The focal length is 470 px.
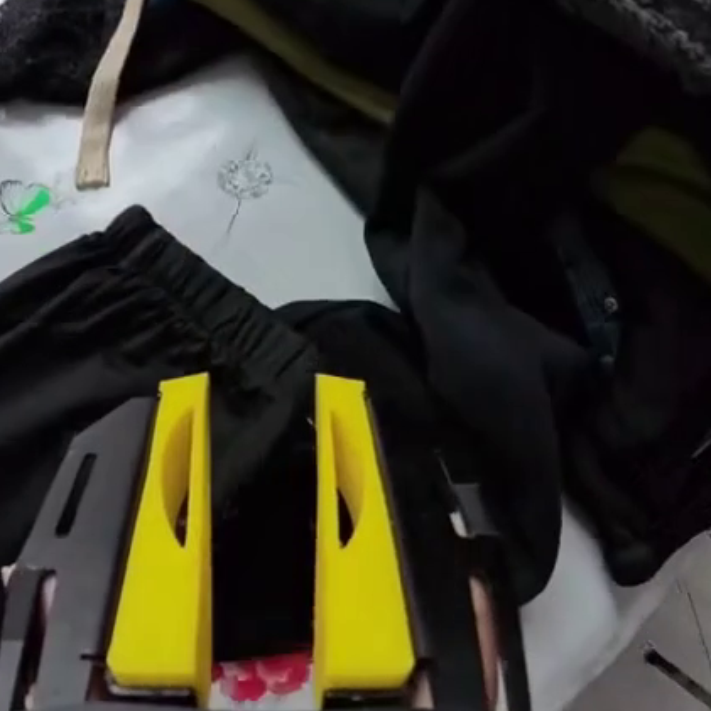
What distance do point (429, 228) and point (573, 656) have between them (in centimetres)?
29.1

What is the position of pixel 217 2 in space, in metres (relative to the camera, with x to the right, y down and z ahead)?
(-0.081, -0.249, 0.273)

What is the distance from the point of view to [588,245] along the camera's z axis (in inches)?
11.25

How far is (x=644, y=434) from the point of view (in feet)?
0.75

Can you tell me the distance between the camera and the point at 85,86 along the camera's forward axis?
0.898 feet

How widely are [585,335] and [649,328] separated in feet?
0.20

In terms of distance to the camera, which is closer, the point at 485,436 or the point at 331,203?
the point at 485,436

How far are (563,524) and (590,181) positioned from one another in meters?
0.20

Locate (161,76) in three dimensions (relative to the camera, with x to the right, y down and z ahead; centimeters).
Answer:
(-13.0, -20.7, 29.5)

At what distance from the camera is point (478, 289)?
25.2 centimetres

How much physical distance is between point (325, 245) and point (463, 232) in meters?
0.09

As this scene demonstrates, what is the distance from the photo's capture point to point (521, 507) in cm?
22.6

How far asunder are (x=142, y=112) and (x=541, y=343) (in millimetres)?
295

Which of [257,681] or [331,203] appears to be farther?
[331,203]

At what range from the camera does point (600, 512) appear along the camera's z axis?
0.879 feet

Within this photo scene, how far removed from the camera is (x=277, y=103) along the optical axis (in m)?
0.31

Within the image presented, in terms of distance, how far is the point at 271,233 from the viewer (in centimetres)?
28.8

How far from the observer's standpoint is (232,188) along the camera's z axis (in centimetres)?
29.0

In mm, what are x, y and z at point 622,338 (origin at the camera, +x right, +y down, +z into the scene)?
(161, -12, 268)

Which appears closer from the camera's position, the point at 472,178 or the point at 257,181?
the point at 472,178

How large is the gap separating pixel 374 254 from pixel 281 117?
0.423 feet
